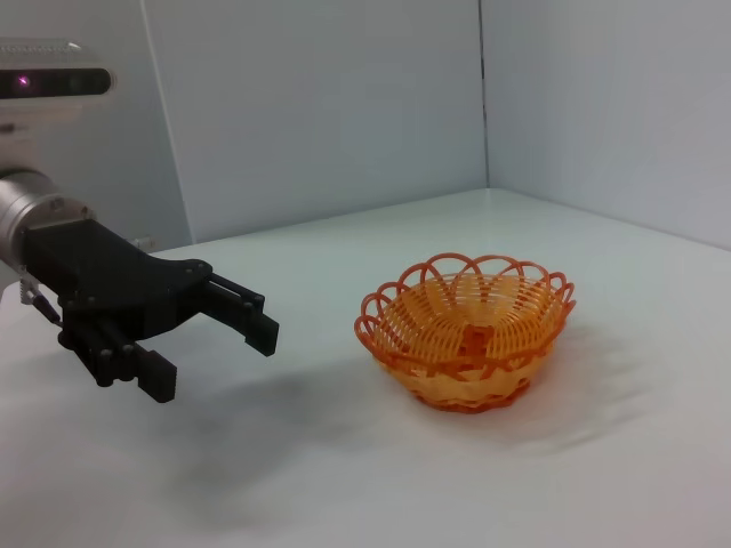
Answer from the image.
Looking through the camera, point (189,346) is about 52 cm away.
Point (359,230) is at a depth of 79 cm.
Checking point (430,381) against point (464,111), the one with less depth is point (430,381).
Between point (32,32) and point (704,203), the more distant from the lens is point (32,32).
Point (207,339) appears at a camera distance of 53 cm.
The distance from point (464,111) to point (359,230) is 23 cm.
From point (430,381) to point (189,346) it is 22 cm.
